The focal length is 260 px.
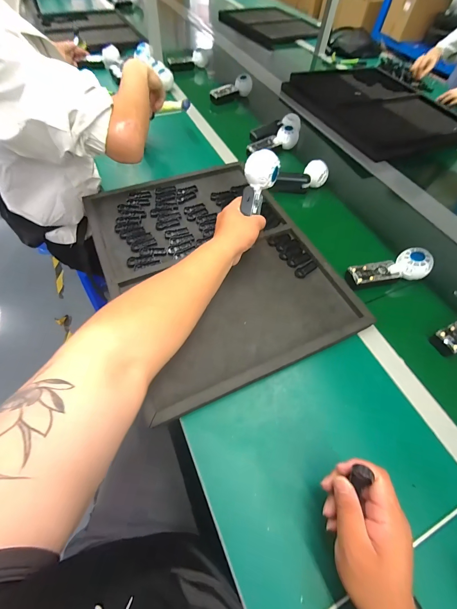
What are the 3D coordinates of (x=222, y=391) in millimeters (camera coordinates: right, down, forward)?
(-9, 136, 408)

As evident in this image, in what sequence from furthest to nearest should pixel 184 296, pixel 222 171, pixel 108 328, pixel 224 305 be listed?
1. pixel 222 171
2. pixel 224 305
3. pixel 184 296
4. pixel 108 328

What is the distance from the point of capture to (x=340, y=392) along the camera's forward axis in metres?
0.43

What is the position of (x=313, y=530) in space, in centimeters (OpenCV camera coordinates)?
(10.9, 29.2, 33.8)

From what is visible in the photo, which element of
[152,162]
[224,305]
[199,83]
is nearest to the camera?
[224,305]

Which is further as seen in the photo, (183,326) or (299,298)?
(299,298)

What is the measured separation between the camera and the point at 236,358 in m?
0.44

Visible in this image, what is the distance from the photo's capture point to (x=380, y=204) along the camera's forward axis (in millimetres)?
811

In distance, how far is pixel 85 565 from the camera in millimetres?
185

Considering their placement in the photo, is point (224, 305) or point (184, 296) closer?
point (184, 296)

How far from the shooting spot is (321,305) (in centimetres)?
51.1

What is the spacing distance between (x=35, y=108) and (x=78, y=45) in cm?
92.0

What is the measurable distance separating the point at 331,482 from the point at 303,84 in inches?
51.84

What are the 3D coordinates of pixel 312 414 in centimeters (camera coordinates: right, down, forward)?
(13.3, 17.5, 41.4)

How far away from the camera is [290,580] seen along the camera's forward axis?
313 mm

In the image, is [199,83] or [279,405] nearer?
[279,405]

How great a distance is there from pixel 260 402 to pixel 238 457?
0.280 ft

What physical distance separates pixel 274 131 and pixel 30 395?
3.002 ft

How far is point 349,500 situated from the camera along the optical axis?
0.28m

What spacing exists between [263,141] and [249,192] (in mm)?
434

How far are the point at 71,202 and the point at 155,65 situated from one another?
739 millimetres

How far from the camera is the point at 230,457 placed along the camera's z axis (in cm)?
38.0

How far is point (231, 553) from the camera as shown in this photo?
1.061 ft
